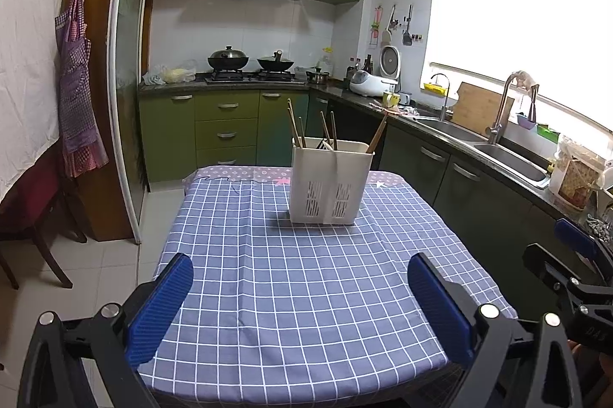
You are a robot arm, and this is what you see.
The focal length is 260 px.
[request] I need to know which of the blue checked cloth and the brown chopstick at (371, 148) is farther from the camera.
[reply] the brown chopstick
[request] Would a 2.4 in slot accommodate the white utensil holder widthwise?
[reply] no
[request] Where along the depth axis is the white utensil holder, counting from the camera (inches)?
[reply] Estimated at 18.6 in.
